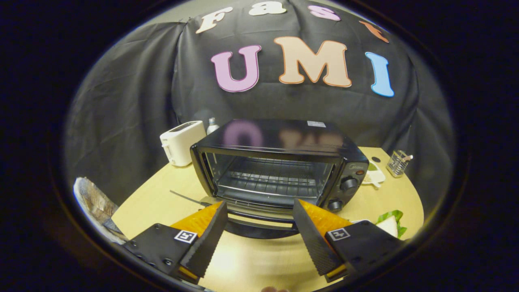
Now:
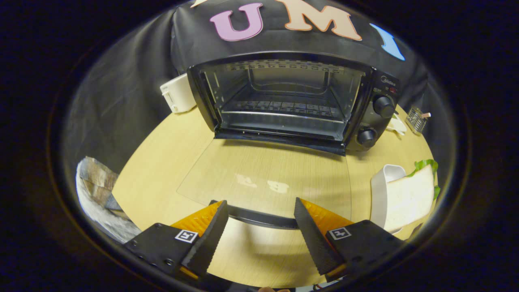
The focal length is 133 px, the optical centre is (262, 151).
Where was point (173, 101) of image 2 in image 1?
[172, 154]
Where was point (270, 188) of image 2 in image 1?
[257, 245]
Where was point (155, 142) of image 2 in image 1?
[153, 189]
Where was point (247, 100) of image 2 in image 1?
[240, 171]
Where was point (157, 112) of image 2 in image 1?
[155, 155]
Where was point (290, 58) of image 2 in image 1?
[275, 157]
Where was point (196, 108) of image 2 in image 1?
[192, 165]
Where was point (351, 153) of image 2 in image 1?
hidden
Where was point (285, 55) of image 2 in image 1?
[271, 154]
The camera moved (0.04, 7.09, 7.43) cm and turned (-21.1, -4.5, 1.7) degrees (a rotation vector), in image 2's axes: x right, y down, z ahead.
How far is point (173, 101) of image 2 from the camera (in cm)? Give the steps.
Match in image 1: (172, 154)
Lens distortion: too large to triangulate
Estimated depth ≈ 39.4 cm
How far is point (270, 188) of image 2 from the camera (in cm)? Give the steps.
Match in image 1: (257, 245)
Lens distortion: too large to triangulate
Estimated depth ≈ 22.3 cm
